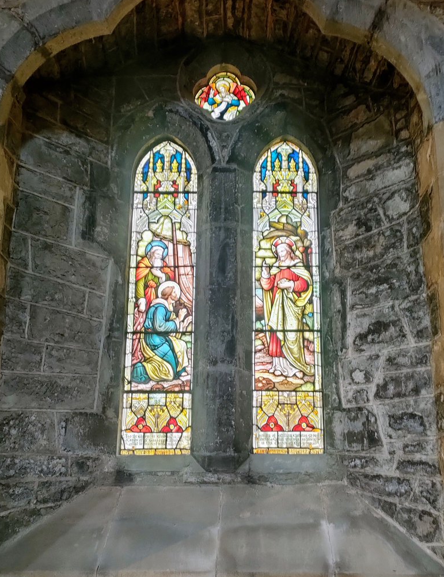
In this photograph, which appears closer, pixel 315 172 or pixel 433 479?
pixel 433 479

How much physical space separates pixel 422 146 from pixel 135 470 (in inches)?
111

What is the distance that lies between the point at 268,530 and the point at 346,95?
3.20m

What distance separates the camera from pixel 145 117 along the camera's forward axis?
16.1 ft

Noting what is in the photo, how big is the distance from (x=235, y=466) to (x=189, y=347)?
890 mm

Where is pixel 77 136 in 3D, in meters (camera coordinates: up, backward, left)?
(1.12, -4.60, 1.07)

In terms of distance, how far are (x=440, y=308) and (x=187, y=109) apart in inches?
99.2

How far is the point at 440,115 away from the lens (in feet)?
12.1

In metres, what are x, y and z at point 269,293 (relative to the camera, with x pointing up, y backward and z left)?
(-0.03, -4.57, -0.35)

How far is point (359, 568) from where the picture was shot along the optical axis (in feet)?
11.2

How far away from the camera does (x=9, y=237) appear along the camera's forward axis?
4.00 meters

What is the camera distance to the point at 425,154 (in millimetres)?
3930

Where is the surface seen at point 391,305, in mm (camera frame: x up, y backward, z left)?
(-112, -4054, -1100)

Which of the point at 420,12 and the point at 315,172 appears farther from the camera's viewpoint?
the point at 315,172

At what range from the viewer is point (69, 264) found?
14.0 ft

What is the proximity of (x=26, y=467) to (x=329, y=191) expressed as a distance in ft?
9.43

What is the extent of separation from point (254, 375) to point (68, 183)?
190cm

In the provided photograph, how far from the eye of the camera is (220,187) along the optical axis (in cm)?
467

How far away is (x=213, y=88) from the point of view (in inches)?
198

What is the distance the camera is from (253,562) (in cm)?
343
